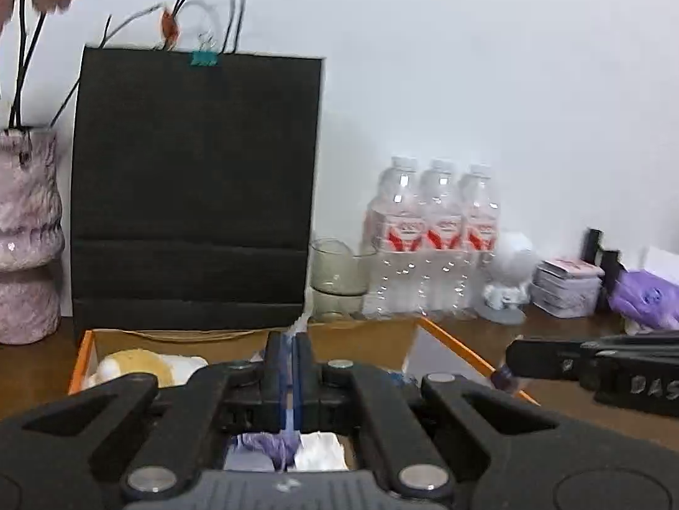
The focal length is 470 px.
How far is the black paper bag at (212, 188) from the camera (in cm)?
48.9
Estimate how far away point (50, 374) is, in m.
0.418
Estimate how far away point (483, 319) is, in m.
0.651
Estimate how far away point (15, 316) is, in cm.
45.0
